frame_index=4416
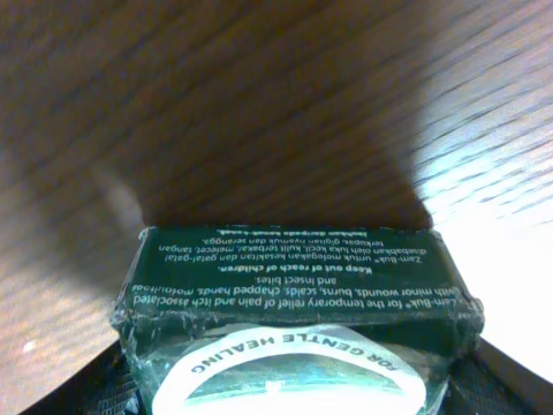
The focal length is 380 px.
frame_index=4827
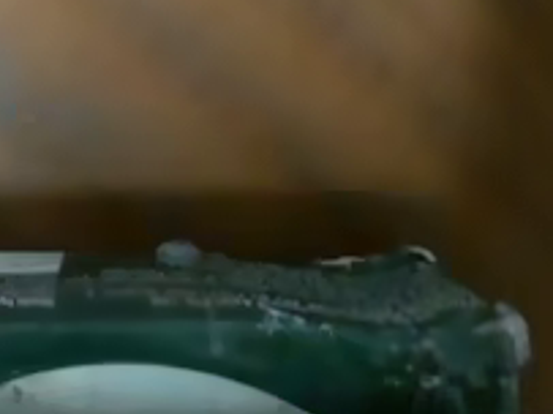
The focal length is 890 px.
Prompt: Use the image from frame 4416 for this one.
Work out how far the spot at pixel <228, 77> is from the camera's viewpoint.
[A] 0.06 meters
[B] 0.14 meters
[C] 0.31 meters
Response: A

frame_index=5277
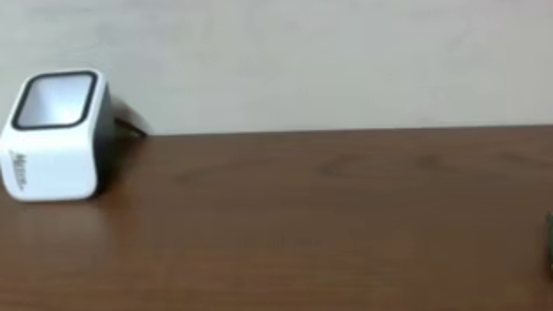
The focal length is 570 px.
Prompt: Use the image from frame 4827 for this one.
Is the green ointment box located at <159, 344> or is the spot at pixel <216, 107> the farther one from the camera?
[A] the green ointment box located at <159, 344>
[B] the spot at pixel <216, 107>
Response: B

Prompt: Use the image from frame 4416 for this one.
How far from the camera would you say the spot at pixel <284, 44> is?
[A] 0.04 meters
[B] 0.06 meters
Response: B

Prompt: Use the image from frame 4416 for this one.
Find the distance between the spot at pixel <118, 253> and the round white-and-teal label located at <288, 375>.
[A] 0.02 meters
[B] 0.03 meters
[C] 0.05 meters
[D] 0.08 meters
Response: C

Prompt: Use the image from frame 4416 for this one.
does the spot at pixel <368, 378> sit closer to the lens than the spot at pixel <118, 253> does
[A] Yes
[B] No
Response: A

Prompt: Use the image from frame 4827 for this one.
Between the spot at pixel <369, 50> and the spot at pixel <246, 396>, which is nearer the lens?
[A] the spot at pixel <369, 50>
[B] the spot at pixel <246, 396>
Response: B

